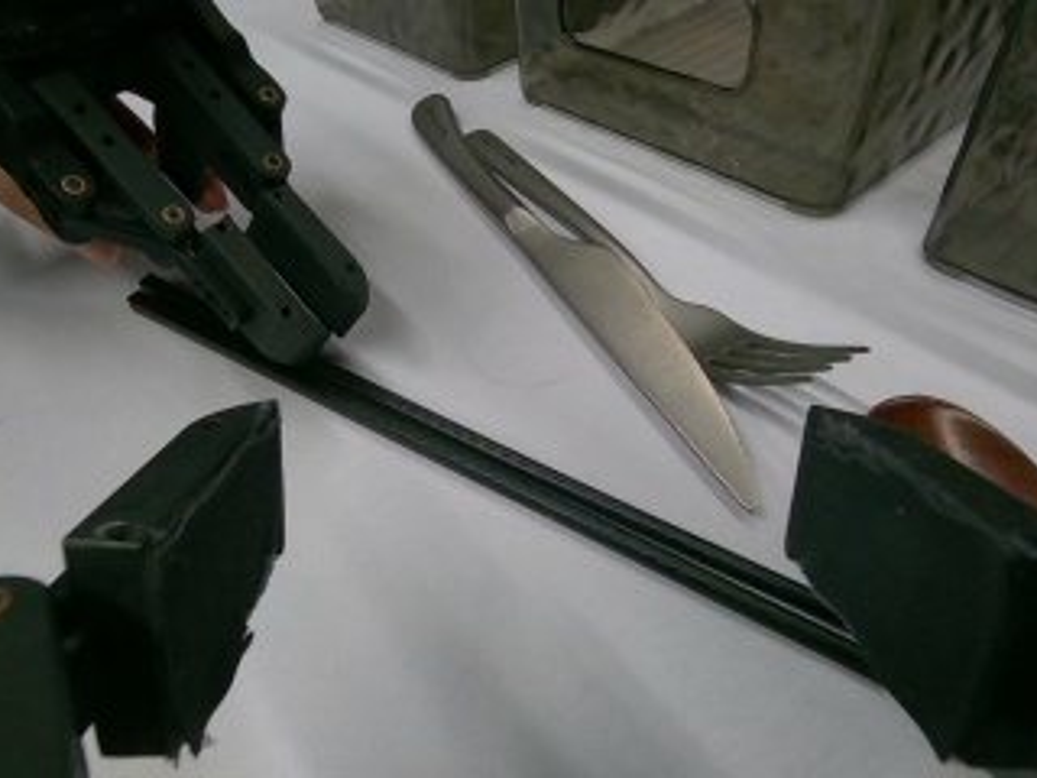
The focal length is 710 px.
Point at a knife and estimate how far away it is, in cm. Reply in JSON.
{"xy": [594, 283], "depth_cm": 20.8}
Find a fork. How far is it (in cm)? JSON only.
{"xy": [746, 358], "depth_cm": 18.1}
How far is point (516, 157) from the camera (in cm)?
26.7
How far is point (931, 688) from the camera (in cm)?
7.1
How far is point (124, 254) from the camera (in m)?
0.269
